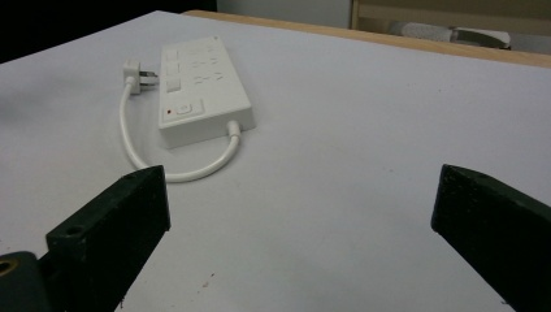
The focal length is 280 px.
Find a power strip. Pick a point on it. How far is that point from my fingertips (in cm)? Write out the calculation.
Where the fingertips would meet: at (297, 172), depth ≈ 11.2 cm
Power strip: at (203, 100), depth ≈ 27.3 cm
Forward = object depth - fingertip depth = 27.3 - 11.2 = 16.1 cm
Right of the fingertips ≈ -7.8 cm
Down from the fingertips ≈ -6.0 cm
Distance = √(forward² + right² + down²) = √(16.1² + (-7.8)² + (-6.0)²) = 18.9 cm
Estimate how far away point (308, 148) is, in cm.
24.5
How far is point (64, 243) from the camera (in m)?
0.057
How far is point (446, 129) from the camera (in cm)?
24.9
